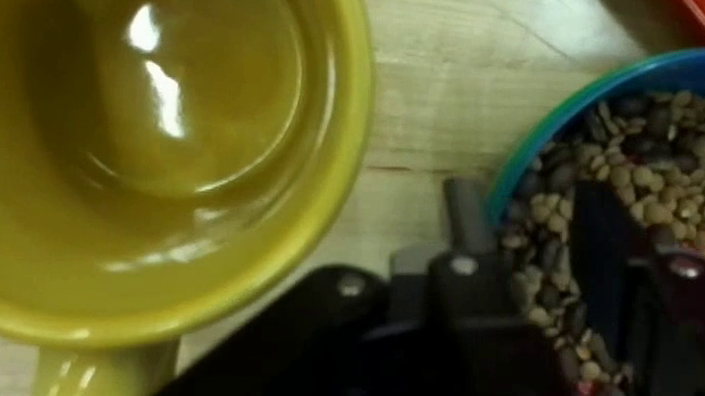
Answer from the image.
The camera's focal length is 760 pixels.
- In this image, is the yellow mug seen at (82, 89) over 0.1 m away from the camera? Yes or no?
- Yes.
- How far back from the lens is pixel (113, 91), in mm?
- 212 mm.
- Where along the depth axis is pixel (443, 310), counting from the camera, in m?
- 0.112 m.
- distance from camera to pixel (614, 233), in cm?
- 14.8 cm.
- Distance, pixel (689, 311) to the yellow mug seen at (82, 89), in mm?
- 164 mm.
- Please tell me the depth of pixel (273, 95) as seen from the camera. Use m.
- 0.214 m.
